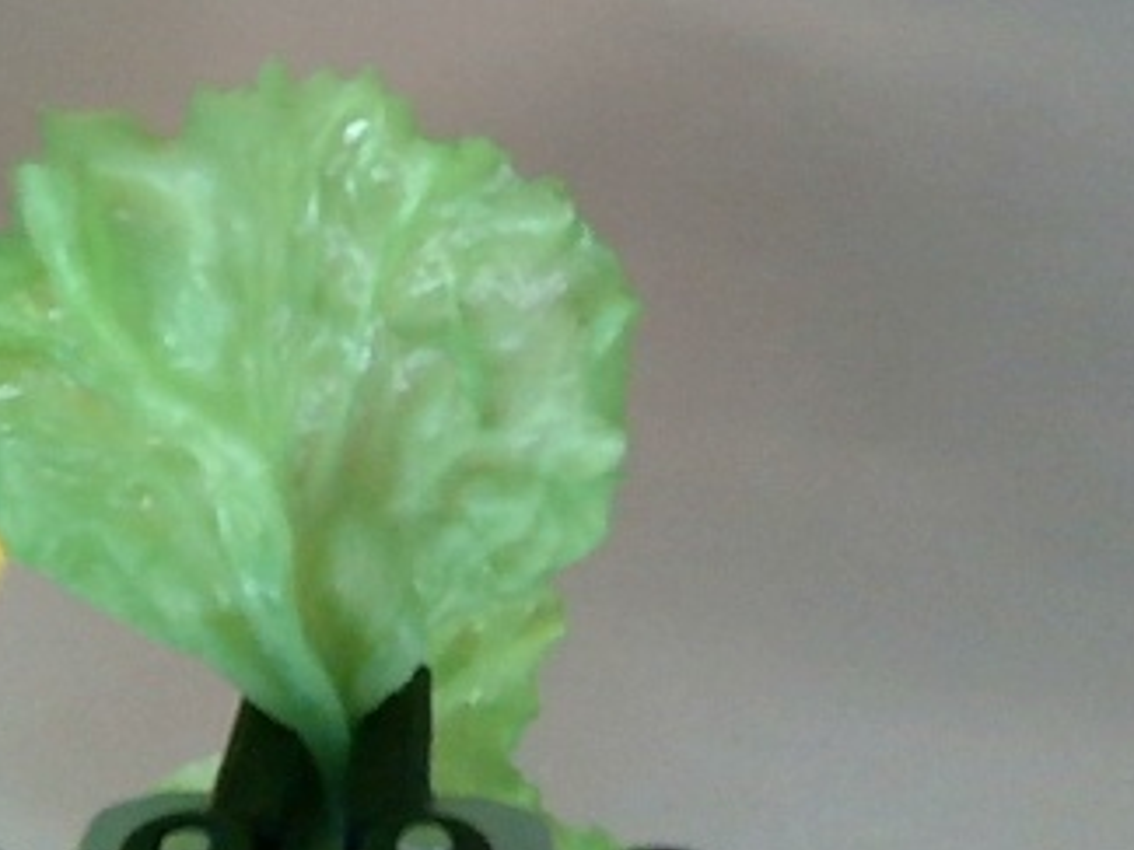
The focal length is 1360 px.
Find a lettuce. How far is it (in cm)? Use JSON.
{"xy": [274, 379], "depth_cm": 14.7}
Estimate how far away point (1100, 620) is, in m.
0.40
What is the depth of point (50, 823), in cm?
46.1
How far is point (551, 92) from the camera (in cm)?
32.7
